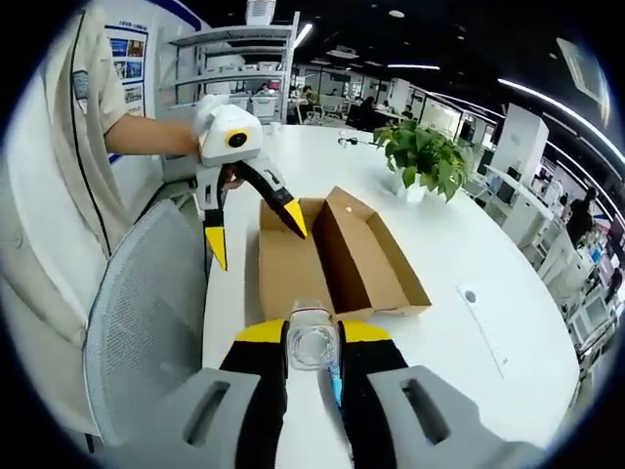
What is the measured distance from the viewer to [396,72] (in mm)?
4774

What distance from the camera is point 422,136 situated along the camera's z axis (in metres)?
0.520

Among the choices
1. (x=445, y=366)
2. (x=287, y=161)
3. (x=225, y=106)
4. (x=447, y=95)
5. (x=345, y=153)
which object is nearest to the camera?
(x=225, y=106)

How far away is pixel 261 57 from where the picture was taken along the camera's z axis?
3.253m

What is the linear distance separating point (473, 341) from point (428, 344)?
0.131 meters

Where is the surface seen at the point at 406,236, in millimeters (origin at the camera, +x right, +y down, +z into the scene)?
(269, 17, 554)

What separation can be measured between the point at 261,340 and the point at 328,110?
645.4cm

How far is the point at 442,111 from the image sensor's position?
185.76 inches

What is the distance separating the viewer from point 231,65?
2443mm

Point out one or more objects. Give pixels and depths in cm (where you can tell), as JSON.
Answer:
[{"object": "grey mesh chair", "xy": [146, 321]}, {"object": "box", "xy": [376, 258], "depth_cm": 42.1}, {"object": "potted plant", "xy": [425, 156], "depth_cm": 56.7}]

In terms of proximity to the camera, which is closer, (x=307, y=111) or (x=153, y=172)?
(x=153, y=172)

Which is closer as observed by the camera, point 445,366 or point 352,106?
point 445,366

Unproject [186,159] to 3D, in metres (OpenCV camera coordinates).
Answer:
(-1.220, -0.681, 1.610)

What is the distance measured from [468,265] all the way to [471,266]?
0.013 meters

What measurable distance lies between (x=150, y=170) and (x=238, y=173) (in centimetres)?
227.6

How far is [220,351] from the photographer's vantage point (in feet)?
0.877

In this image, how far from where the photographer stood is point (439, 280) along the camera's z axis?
433 mm

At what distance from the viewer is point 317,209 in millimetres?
490
